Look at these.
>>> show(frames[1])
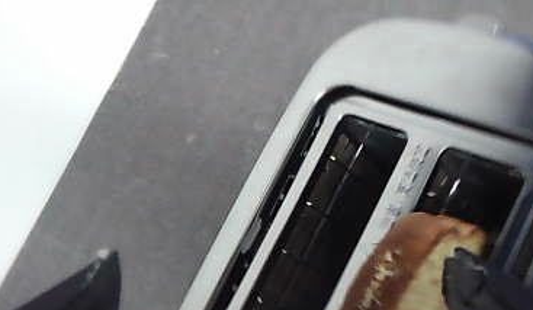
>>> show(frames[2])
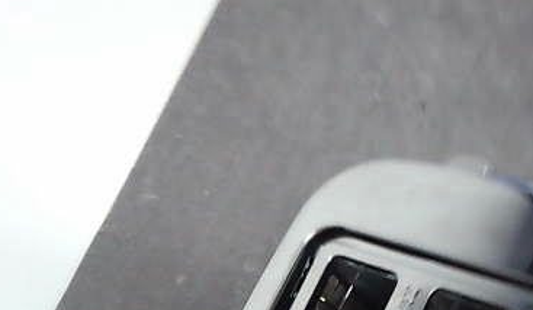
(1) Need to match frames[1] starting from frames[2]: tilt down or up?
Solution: Down.
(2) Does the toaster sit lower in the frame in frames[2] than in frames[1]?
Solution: Yes.
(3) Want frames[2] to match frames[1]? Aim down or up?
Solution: Down.
